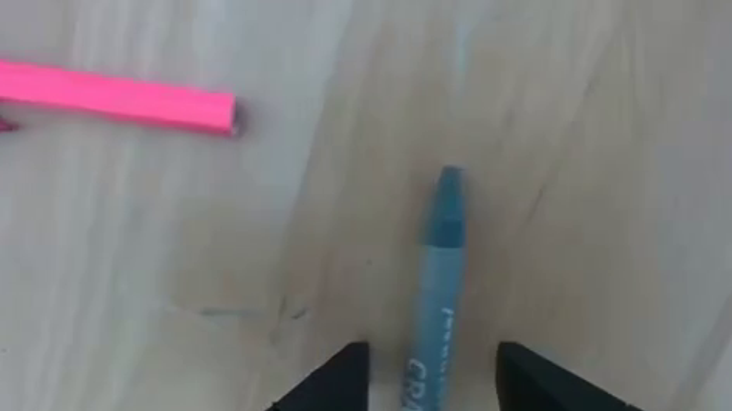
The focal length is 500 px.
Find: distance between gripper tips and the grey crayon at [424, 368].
12 mm

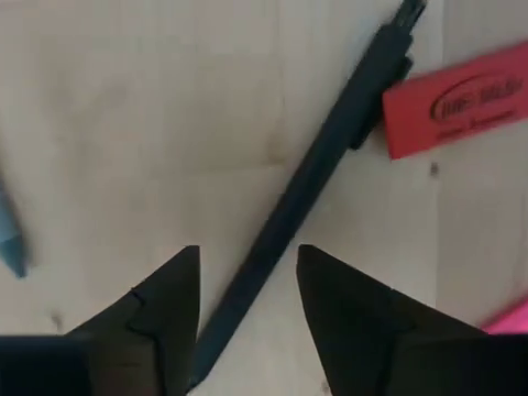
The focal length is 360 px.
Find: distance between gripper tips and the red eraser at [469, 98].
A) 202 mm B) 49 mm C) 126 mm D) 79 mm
D

